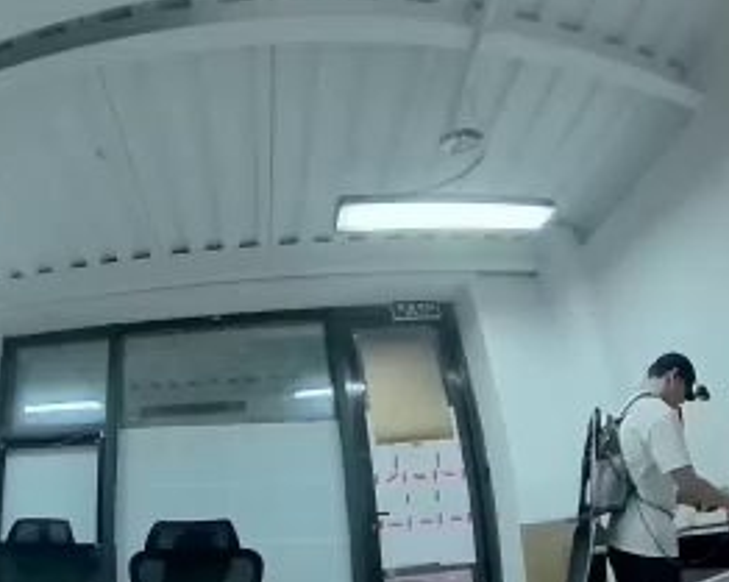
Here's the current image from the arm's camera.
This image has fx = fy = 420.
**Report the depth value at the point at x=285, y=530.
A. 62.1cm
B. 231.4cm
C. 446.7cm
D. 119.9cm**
B.

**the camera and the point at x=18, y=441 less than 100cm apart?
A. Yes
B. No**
B.

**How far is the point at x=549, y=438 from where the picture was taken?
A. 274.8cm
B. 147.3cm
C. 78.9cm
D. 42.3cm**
A.

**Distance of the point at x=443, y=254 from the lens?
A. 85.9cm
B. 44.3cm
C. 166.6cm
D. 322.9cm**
D.

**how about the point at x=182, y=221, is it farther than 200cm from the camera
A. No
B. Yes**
B.

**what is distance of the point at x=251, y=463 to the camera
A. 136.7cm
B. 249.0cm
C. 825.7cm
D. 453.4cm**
B.

